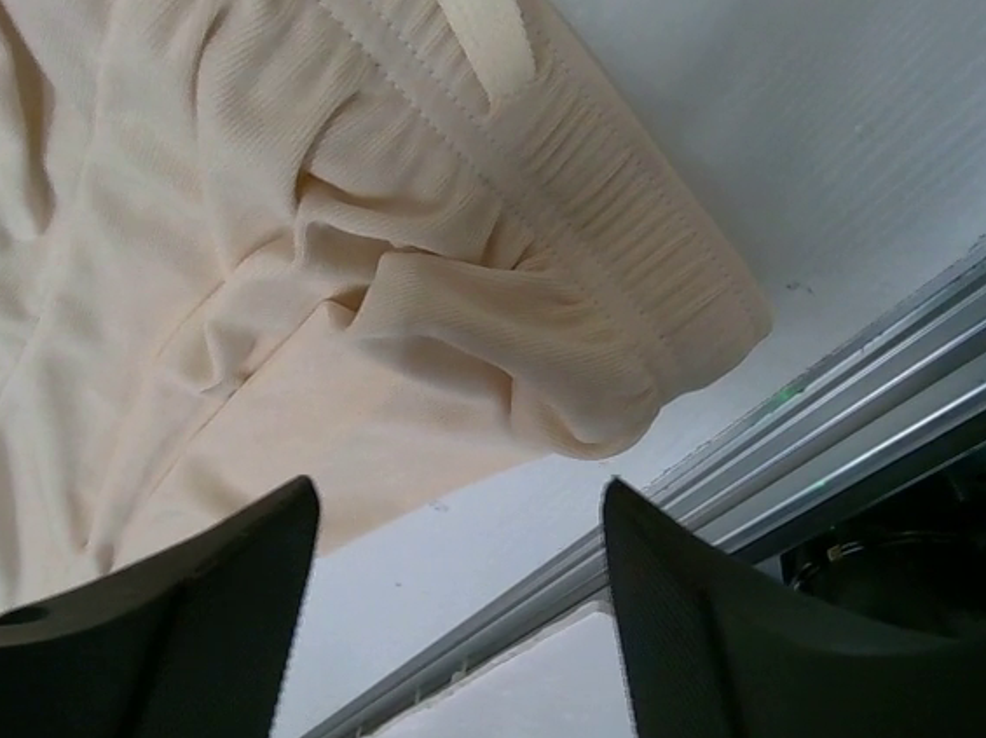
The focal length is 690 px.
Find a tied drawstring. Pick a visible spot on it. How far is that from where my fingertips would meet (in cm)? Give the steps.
Where the fingertips would meet: pixel (458, 491), depth ≈ 14.9 cm
Tied drawstring: pixel (484, 16), depth ≈ 12.4 cm
Ahead = object depth - fingertip depth = 12.4 - 14.9 = -2.5 cm
Right of the fingertips ≈ 0.6 cm
Down from the fingertips ≈ -9.0 cm
Total distance = √(ahead² + right² + down²) = √((-2.5)² + 0.6² + (-9.0)²) = 9.4 cm
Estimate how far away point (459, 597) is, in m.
0.31
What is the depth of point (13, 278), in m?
0.17
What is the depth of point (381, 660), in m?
0.37
